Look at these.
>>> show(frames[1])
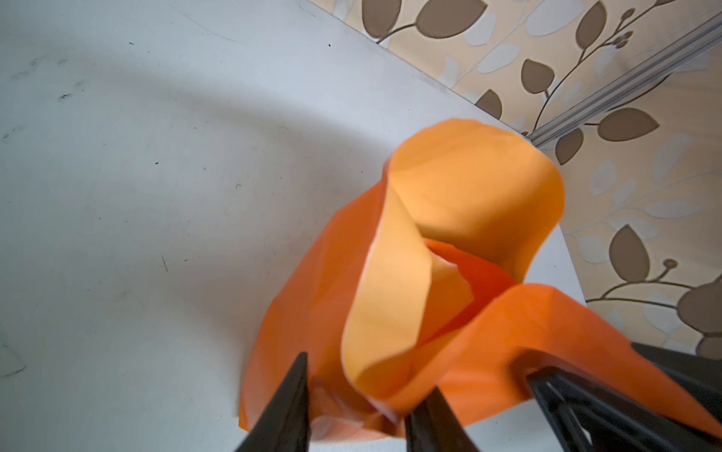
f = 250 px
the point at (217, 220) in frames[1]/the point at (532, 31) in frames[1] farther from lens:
the point at (532, 31) in frames[1]
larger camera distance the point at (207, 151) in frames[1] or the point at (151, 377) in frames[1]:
the point at (207, 151) in frames[1]
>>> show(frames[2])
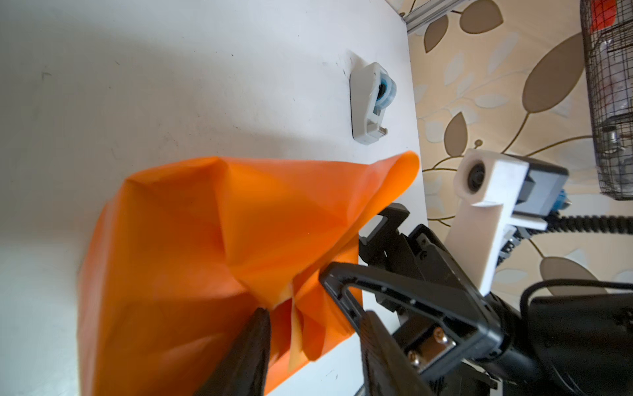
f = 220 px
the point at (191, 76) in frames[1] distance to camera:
244 mm
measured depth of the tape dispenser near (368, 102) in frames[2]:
364 mm
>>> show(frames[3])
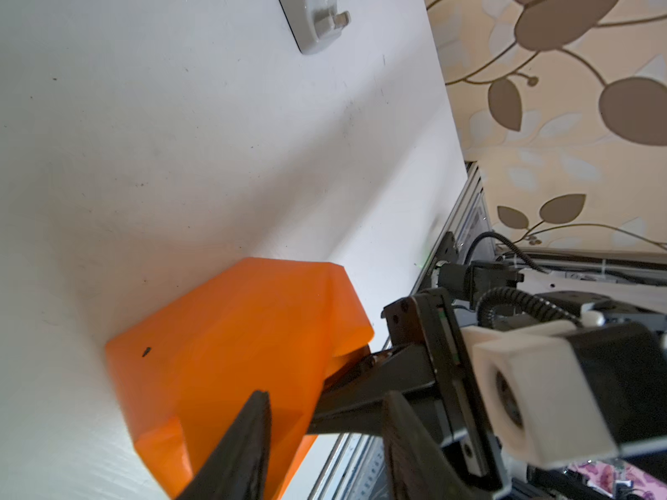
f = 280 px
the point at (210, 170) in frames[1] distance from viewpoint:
223 mm
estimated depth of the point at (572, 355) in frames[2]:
147 mm
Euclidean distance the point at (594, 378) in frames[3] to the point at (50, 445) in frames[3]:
300 mm
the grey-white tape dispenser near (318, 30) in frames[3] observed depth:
284 mm
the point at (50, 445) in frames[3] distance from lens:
182 mm
